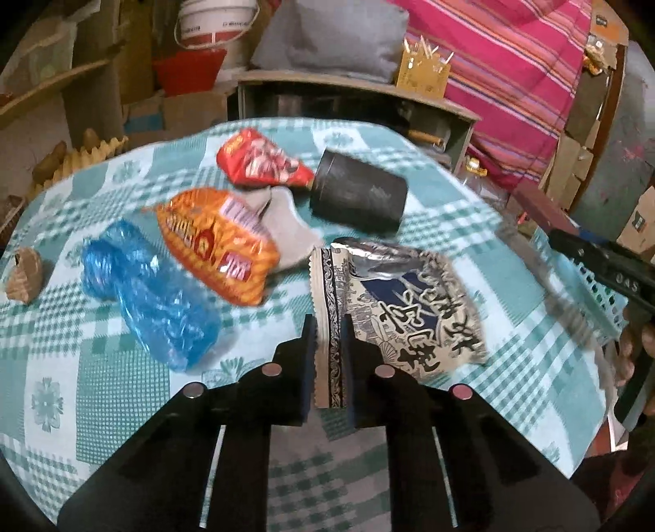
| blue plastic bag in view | true |
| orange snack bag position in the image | (217, 246) |
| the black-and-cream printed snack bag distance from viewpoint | 0.144 m |
